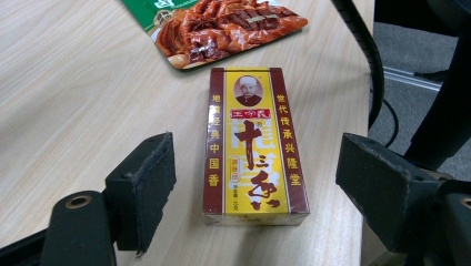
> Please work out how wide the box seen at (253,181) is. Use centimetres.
~5.7 centimetres.
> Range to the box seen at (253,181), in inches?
~5.5 inches.
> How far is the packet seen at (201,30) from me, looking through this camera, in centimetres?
~24.6 centimetres.
